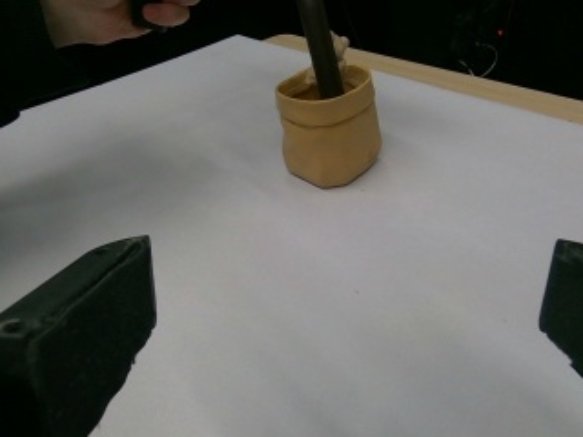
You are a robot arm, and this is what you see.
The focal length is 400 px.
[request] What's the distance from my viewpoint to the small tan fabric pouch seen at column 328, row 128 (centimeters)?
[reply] 29.0 cm
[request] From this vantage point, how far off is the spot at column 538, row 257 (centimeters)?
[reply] 24.1 cm
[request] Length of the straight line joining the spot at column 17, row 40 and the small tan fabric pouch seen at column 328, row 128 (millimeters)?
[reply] 228 mm
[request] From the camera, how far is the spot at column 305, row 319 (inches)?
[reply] 9.2 in
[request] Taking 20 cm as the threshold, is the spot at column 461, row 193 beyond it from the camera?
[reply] yes
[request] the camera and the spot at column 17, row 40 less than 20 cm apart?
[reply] no
